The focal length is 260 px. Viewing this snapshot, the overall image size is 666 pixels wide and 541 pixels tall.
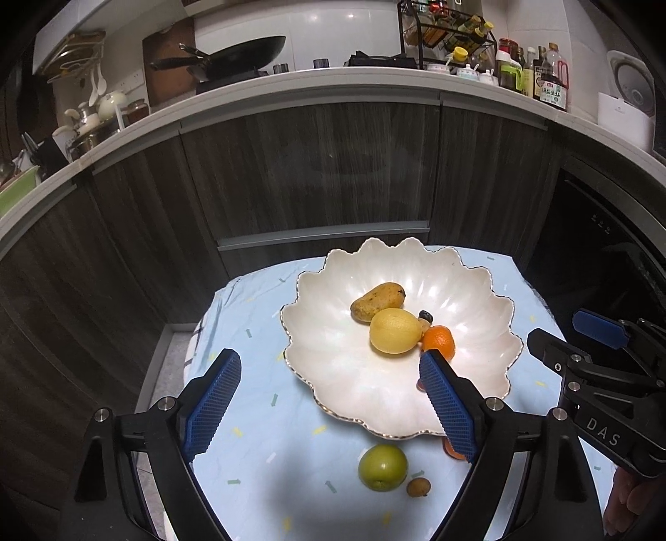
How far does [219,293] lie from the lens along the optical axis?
1.349 feet

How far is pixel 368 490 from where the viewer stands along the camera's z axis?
19.0cm

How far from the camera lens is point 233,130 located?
45.1 centimetres

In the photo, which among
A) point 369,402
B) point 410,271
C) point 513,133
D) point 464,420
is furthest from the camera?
point 513,133

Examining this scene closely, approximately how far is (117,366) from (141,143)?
2.139ft

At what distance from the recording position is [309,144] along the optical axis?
19.31 inches

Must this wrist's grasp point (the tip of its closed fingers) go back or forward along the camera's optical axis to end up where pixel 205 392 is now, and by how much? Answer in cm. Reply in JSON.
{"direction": "back", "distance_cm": 5.5}

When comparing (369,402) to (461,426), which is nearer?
(461,426)

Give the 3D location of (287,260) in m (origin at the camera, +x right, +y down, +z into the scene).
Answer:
(-0.116, -0.063, 0.691)

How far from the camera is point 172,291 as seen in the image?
2.497ft

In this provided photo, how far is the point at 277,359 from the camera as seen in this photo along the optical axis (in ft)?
1.023

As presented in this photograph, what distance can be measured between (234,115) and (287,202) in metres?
0.244

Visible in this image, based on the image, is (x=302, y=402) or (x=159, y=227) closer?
(x=302, y=402)

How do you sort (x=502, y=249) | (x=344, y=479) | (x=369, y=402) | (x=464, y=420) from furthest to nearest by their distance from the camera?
(x=502, y=249) → (x=369, y=402) → (x=344, y=479) → (x=464, y=420)

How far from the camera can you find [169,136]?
432mm

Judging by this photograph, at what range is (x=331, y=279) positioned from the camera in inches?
13.88

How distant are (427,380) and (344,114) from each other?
0.523 m

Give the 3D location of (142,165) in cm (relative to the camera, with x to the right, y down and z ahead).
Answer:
(-47.1, -29.7, 46.5)

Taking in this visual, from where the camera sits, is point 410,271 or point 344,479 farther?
point 410,271

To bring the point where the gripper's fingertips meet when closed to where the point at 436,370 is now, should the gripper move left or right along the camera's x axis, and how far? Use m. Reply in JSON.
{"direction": "right", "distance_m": 0.043}

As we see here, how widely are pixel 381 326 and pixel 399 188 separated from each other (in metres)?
0.412

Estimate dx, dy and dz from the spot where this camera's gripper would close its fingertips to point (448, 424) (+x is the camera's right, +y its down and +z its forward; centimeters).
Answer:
(4.4, 1.7, -5.4)

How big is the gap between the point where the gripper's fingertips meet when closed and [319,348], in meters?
0.179

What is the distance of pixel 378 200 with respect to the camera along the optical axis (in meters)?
0.591

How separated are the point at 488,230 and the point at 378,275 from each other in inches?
19.97

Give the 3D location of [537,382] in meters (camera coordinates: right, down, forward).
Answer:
(0.275, 0.132, 0.236)

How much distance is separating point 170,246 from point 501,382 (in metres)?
0.803
